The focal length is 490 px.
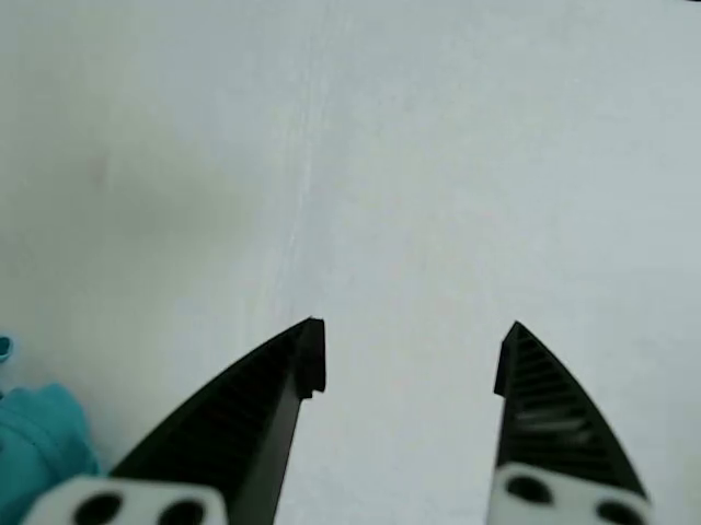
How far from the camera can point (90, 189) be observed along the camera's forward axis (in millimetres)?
275

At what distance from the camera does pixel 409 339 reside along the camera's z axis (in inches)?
10.31

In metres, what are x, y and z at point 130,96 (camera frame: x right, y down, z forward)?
(-0.127, -0.096, 0.286)

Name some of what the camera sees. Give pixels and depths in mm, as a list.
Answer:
- teal shirt (33, 439): 214 mm

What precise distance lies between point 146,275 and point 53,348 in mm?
59

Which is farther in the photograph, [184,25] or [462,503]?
[184,25]

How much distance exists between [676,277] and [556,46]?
0.150 metres

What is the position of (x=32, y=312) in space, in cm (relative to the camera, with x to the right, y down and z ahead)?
(-16.8, 2.6, 26.1)

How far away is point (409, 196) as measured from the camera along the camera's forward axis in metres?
0.277

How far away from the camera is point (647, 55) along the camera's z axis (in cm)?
29.6

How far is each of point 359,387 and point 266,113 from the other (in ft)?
0.534

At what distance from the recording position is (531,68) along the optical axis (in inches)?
11.53

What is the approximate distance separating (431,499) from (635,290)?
0.512 ft

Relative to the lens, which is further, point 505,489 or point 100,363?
point 100,363

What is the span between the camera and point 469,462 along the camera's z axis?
25.2cm

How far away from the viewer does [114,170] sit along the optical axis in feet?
0.909

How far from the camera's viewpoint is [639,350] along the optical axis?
264 millimetres
